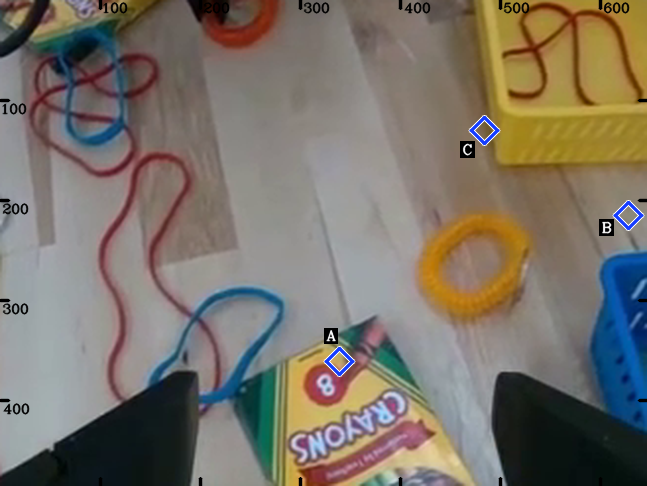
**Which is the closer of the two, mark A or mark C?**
mark A

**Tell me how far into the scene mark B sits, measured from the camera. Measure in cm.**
31.6 centimetres

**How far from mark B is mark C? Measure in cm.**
8.1 centimetres

